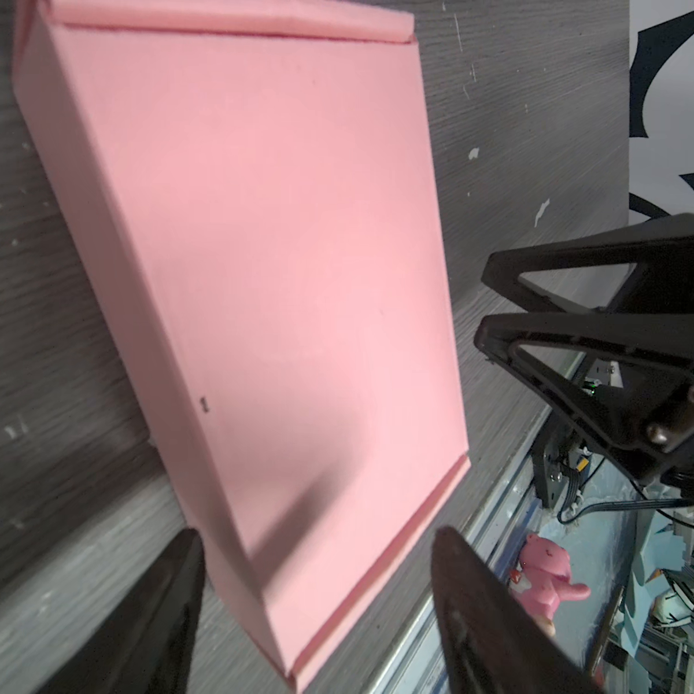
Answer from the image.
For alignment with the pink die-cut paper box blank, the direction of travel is left.
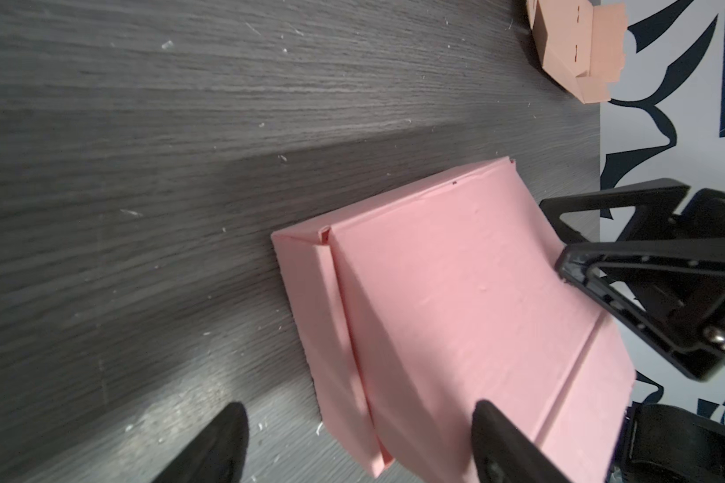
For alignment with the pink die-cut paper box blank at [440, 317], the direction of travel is right.
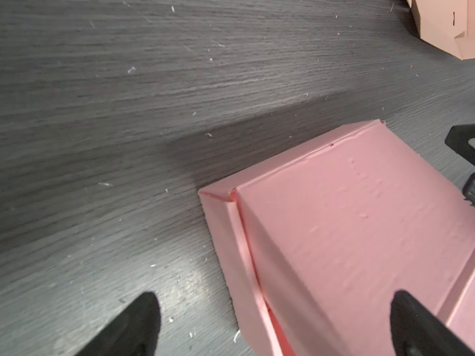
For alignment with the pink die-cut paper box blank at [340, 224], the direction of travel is right.
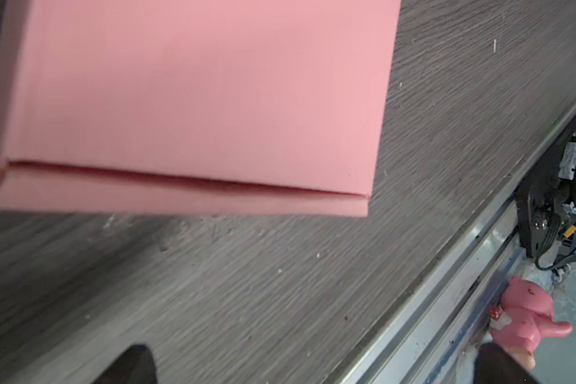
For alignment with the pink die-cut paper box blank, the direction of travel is left.
